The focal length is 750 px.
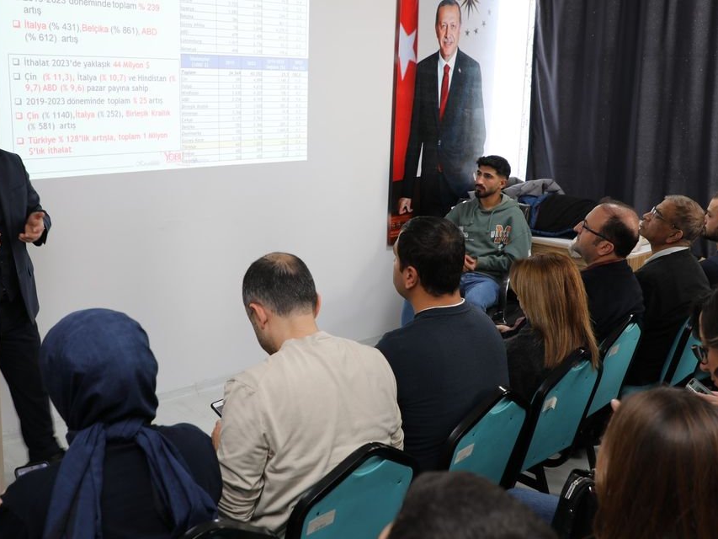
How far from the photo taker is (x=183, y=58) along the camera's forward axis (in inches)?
142

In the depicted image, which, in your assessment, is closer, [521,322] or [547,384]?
[547,384]

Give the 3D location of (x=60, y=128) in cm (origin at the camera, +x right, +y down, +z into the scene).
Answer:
(-132, -62, 326)

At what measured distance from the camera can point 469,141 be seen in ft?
17.1

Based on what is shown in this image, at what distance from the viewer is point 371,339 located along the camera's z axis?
5001 millimetres

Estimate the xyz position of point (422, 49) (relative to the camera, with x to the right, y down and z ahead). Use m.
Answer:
(0.40, -1.41, 4.84)

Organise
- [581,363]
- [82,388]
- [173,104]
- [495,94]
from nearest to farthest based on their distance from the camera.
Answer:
[82,388]
[581,363]
[173,104]
[495,94]

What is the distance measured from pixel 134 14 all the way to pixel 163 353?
1657 millimetres

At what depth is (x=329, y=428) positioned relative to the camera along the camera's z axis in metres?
1.65

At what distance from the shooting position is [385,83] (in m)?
4.68

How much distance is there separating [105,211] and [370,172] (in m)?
1.82

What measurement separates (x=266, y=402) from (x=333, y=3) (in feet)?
10.6

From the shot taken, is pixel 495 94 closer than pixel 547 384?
No

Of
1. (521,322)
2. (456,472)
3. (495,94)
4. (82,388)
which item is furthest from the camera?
(495,94)

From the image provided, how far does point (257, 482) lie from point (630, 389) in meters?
1.97

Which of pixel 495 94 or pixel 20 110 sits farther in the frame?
pixel 495 94

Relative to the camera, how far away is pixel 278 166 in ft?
13.6

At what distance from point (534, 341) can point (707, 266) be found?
4.62ft

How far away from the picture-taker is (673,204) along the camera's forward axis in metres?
3.38

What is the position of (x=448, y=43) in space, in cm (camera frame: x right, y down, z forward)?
(58, -148, 496)

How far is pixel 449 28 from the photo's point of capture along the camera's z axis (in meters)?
4.94

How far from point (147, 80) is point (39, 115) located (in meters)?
0.54

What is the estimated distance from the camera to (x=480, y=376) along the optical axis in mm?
2060
